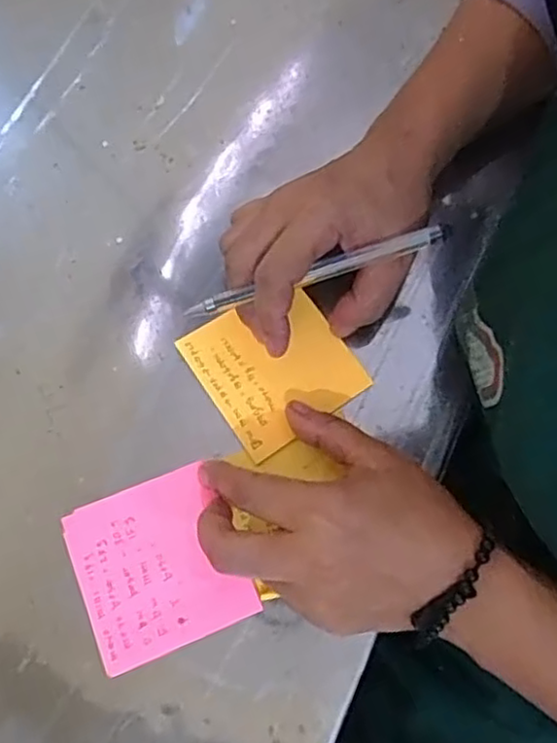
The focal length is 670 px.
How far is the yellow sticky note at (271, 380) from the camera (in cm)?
35.4
